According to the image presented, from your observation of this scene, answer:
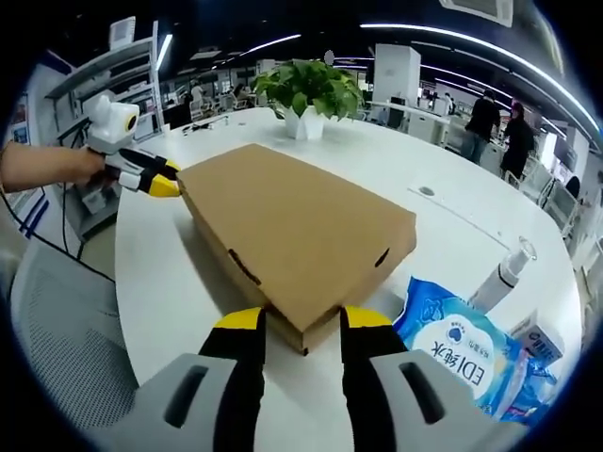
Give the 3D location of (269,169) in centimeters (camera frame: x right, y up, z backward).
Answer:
(-3.7, 6.2, -22.3)

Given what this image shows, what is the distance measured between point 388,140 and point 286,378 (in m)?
0.830

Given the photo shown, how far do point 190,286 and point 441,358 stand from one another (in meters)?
0.282

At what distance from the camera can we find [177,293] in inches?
7.92

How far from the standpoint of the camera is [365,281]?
0.119m

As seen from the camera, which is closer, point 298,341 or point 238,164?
point 298,341

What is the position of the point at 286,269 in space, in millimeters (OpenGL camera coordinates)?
(-9, -29, -119)

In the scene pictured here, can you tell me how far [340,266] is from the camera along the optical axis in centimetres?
12.1

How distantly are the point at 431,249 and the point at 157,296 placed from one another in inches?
15.45

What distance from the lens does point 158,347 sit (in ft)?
0.469

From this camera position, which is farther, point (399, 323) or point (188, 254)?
point (188, 254)

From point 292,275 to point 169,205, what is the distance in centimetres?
36.9

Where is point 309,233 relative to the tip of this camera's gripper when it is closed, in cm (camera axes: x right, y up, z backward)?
(-0.6, 4.8, -1.5)

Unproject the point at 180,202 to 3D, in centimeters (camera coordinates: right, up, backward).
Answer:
(-25.3, 4.1, -35.8)

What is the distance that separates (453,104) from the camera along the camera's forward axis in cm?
350.0

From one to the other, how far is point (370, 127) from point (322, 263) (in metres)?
0.982

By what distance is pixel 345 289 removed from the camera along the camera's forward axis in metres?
0.109

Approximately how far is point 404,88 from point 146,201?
5515 mm

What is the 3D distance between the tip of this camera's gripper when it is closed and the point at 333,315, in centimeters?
2.1

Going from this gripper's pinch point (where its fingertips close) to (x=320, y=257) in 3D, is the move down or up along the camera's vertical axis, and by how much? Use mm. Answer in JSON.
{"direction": "up", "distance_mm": 33}

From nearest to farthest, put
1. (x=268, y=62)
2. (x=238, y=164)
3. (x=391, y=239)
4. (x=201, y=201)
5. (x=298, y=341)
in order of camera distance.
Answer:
(x=298, y=341) → (x=391, y=239) → (x=201, y=201) → (x=238, y=164) → (x=268, y=62)

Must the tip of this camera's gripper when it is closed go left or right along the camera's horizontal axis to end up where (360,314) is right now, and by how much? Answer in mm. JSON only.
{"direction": "right", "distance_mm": 20}

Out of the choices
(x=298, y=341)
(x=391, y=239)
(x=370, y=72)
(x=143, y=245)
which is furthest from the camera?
(x=370, y=72)

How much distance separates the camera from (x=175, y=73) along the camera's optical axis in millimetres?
3933

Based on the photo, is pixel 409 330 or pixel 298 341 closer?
pixel 298 341

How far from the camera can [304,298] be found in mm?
104

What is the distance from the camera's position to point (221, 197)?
0.183 m
